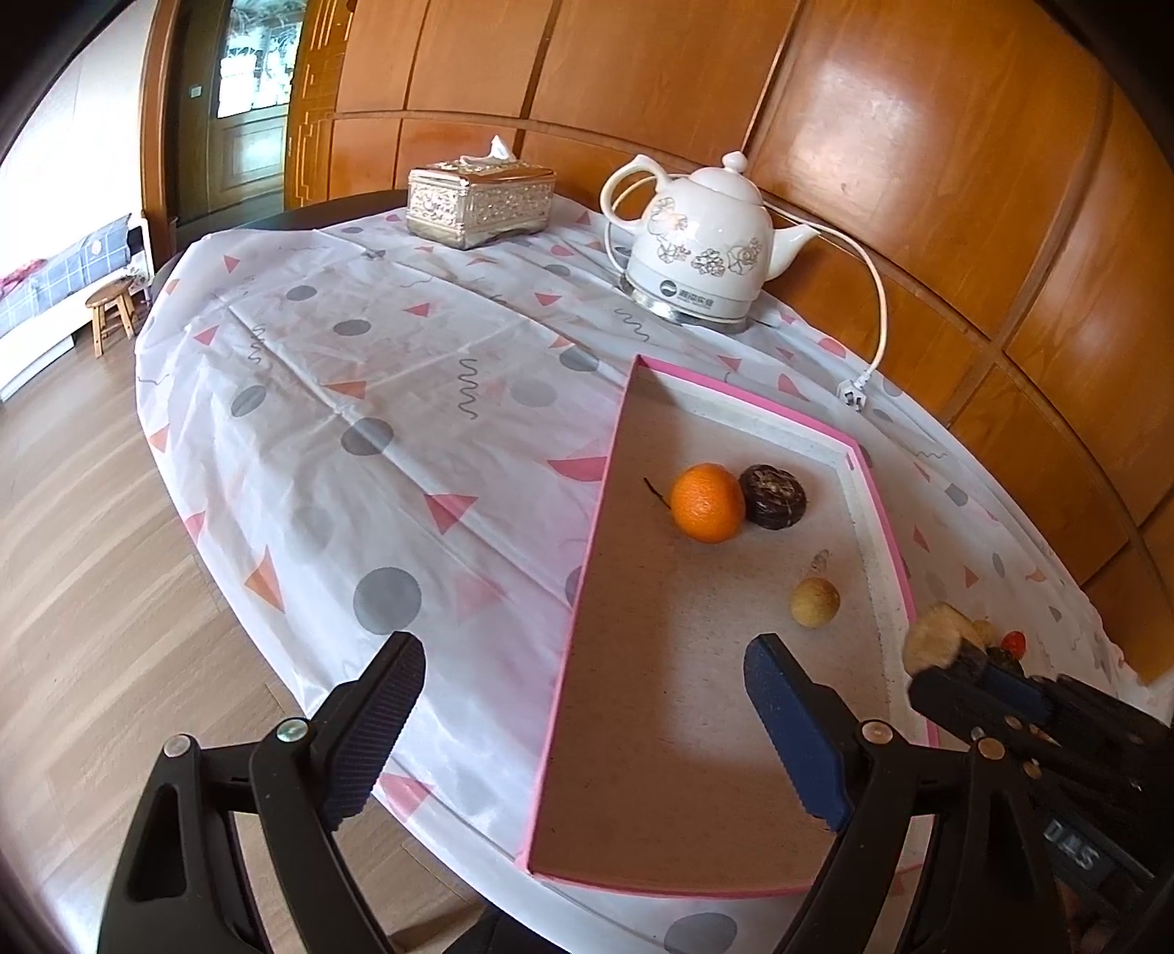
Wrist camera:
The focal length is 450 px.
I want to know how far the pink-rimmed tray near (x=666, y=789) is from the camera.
0.147 m

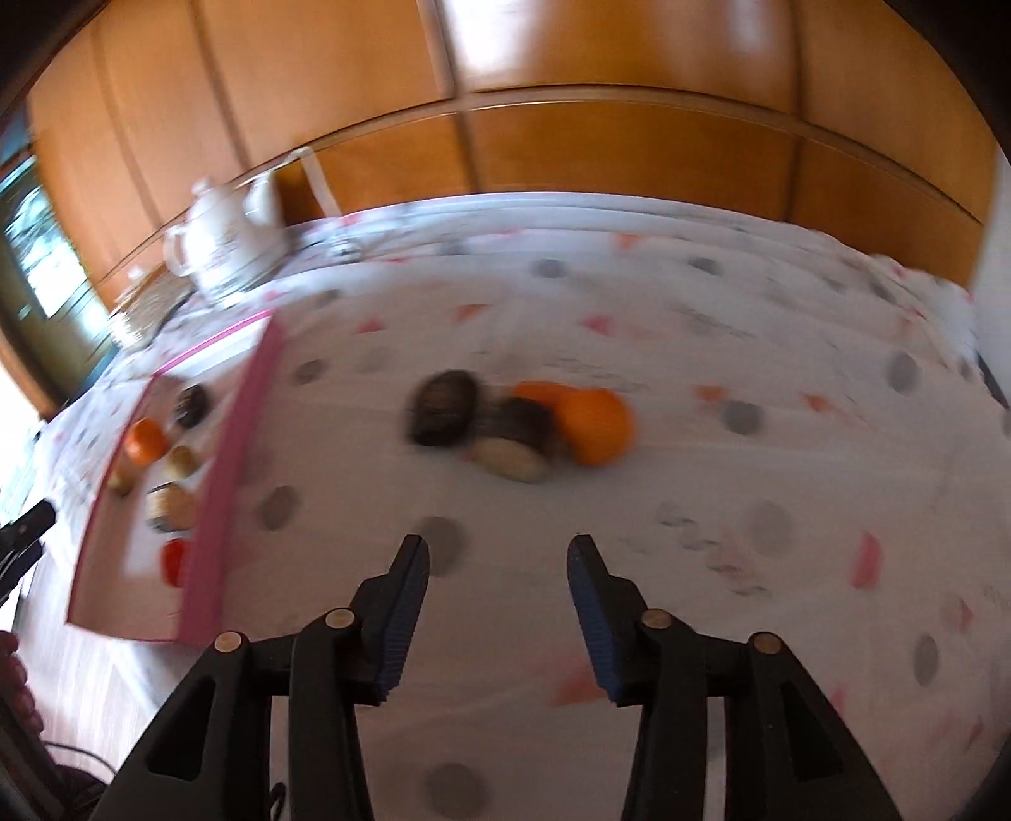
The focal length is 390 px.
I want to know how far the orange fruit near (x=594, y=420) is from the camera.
0.174 m

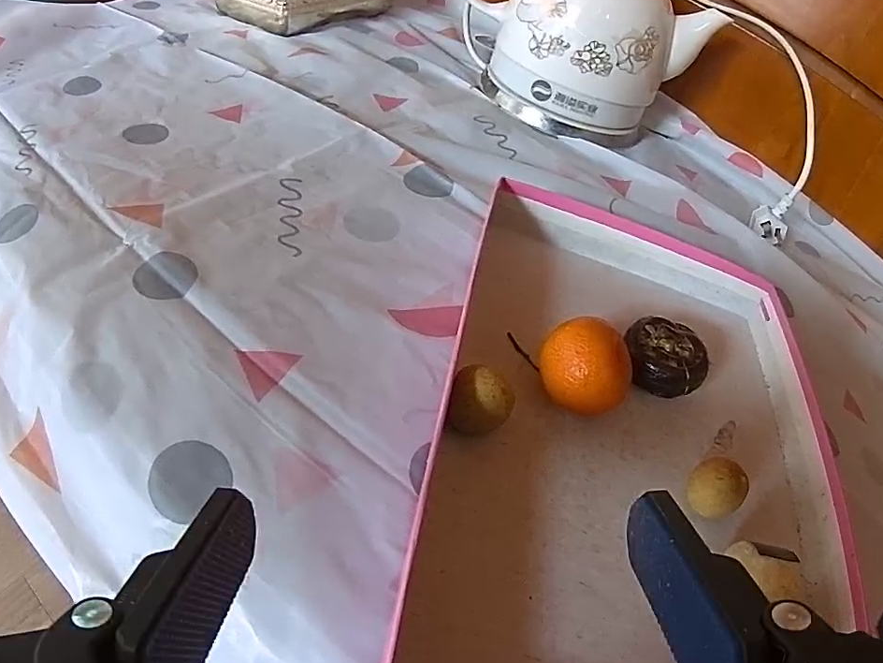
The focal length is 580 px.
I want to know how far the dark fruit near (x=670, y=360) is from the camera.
0.248 m

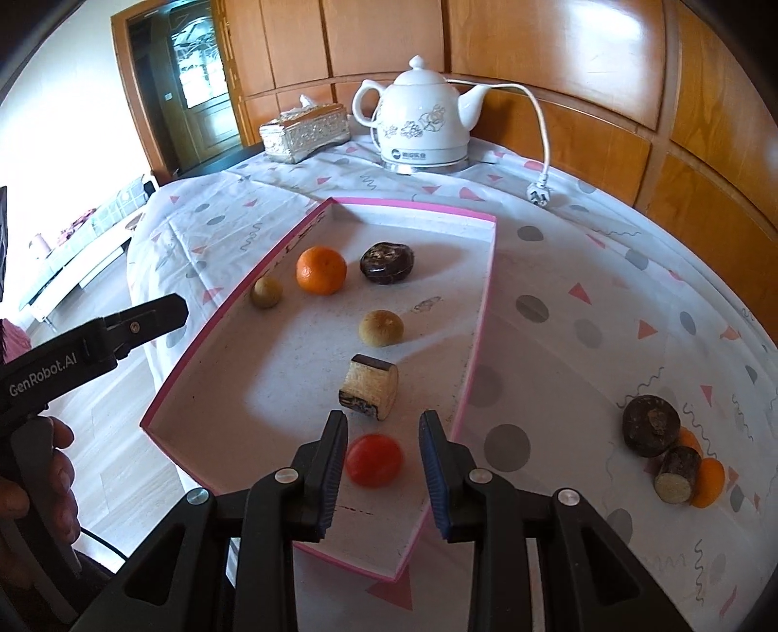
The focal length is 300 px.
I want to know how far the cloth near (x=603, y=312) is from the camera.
0.219 m

